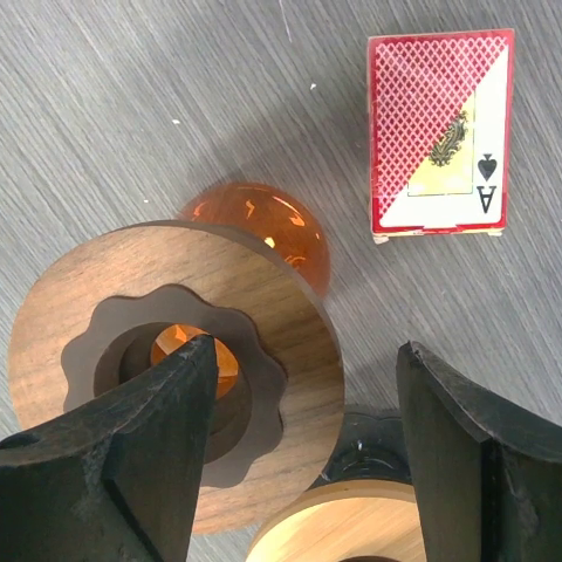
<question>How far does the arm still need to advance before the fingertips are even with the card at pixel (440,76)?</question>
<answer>Roughly 13.9 centimeters.</answer>
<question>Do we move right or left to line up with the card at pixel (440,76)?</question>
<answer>Right.</answer>
